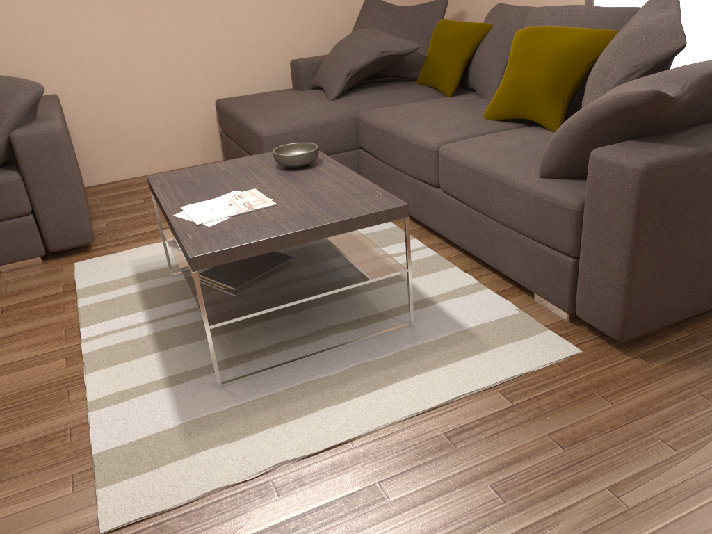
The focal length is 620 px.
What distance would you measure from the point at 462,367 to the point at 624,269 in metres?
0.68

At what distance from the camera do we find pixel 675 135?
2.25 meters

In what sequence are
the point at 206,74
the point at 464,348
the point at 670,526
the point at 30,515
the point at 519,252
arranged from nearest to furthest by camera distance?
1. the point at 670,526
2. the point at 30,515
3. the point at 464,348
4. the point at 519,252
5. the point at 206,74

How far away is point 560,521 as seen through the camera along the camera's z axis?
1696mm

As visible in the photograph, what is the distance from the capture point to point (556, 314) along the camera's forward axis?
2641 millimetres

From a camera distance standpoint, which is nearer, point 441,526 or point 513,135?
point 441,526

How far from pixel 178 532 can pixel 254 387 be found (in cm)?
66

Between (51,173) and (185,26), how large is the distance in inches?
75.5

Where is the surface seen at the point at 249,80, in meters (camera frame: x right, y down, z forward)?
(-0.87, -1.54, 5.08)

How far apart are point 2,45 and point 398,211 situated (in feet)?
11.5

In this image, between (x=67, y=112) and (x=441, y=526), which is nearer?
(x=441, y=526)

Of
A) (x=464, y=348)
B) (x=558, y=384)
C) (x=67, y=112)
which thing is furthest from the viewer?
(x=67, y=112)

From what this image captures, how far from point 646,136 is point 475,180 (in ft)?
2.64

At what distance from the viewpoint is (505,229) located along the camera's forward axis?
9.15ft

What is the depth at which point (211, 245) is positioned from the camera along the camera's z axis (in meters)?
2.19

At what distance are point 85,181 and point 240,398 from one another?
3.28 metres

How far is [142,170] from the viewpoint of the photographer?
4996 millimetres

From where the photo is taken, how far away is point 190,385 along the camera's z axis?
7.83 feet

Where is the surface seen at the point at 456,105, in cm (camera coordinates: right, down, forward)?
(62, -99, 378)

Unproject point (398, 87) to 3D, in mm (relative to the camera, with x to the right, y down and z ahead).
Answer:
(302, -1290, 4427)

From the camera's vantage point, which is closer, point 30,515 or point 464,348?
point 30,515

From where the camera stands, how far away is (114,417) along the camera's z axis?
2.24 metres

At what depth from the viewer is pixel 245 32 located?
4926mm
